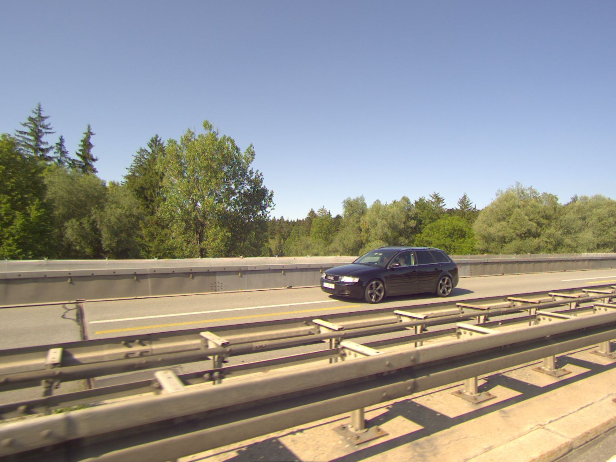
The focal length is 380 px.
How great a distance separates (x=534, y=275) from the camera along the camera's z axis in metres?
16.3

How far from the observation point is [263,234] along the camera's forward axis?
48.6 metres

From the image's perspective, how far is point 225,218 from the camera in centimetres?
4160

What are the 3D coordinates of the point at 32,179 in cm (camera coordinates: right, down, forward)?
(-1192, -213, 1595)

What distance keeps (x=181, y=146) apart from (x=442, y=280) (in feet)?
140

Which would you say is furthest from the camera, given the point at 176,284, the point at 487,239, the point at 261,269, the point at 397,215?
the point at 397,215

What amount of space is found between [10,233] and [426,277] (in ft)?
52.4

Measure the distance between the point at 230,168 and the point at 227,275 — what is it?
36.2 meters

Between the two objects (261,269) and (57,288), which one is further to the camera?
(261,269)

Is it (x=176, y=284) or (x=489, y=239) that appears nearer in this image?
(x=176, y=284)

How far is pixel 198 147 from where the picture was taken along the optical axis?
1548 inches

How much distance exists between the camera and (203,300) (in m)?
9.22

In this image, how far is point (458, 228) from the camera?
72132 millimetres

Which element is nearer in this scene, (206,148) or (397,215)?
(206,148)

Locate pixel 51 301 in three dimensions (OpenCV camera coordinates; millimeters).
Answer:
(-6048, 1600, 8680)

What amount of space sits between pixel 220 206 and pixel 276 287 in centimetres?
3012

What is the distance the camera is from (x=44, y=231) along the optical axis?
15924 millimetres

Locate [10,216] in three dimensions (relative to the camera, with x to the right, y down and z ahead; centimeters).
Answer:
(-1198, -55, 1480)

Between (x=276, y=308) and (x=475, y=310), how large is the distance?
429 centimetres

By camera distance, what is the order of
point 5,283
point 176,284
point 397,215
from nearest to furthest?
point 5,283 < point 176,284 < point 397,215

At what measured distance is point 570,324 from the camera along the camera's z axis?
382 centimetres

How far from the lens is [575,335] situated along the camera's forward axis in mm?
3806

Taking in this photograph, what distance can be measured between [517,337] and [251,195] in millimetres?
44353
